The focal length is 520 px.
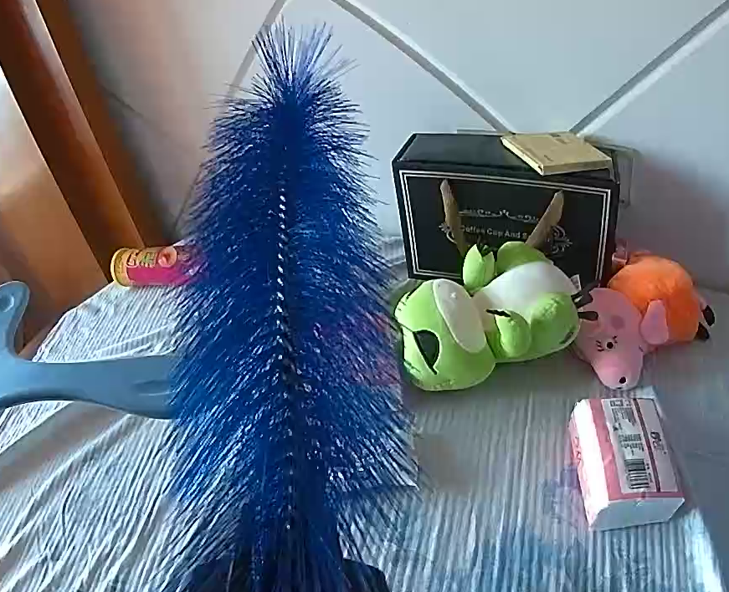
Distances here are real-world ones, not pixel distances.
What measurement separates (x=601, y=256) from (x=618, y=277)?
0.03 m

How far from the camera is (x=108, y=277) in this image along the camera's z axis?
3.333ft

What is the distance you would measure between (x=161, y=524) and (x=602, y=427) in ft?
1.48

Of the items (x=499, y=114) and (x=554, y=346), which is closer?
(x=554, y=346)

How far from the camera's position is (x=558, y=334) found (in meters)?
0.49

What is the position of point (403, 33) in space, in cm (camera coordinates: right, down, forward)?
(6.5, -36.3, 64.3)

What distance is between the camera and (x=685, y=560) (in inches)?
14.15

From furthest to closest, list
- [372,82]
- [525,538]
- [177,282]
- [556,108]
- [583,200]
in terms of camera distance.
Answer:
[177,282] > [372,82] > [556,108] > [583,200] > [525,538]

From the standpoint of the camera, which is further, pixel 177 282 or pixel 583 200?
pixel 177 282

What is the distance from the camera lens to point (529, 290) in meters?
0.53

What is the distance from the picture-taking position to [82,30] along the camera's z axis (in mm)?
788

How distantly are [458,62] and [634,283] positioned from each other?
0.36m

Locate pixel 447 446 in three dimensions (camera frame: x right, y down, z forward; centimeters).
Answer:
(8.7, 15.0, 50.6)

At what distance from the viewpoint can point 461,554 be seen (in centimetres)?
40.9

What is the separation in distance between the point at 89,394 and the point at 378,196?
2.142ft

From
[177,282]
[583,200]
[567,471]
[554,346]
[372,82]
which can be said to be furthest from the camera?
[177,282]

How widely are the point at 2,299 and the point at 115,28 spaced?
2.386ft

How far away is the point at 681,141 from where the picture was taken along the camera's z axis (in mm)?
567

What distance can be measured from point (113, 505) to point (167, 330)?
0.986ft

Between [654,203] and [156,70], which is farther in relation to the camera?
[156,70]

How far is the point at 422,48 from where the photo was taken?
0.65 metres

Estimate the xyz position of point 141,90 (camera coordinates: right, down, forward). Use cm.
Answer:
(-39.6, -40.5, 85.3)

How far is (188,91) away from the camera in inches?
32.50
